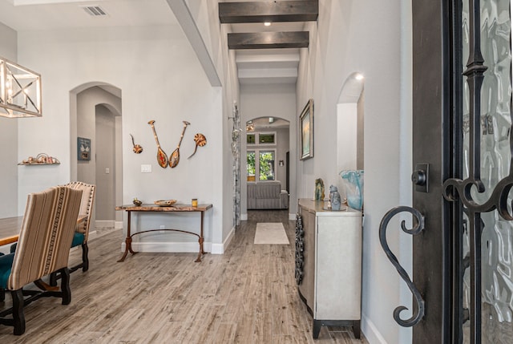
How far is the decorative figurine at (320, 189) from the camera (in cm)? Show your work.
Edges: (319, 178), (319, 201)
Actual span ≈ 21.6 cm
Span in the image = 201 - 178 = 23 px
Focal length ≈ 280 px
Distance from the camera = focal length * actual span / span in the image = 280 * 21.6 / 23 = 263.0 cm
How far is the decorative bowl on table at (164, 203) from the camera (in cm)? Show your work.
Edges: (154, 203), (176, 202)
Actual span ≈ 31.3 cm
Span in the image = sqrt((176 - 154)^2 + (203 - 202)^2) = 22 px
Distance from the camera = focal length * actual span / span in the image = 280 * 31.3 / 22 = 398.4 cm
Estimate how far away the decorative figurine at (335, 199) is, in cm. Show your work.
Edges: (334, 185), (336, 210)
Actual span ≈ 18.2 cm
Span in the image = sqrt((336 - 334)^2 + (210 - 185)^2) = 25 px
Distance from the camera = focal length * actual span / span in the image = 280 * 18.2 / 25 = 203.8 cm
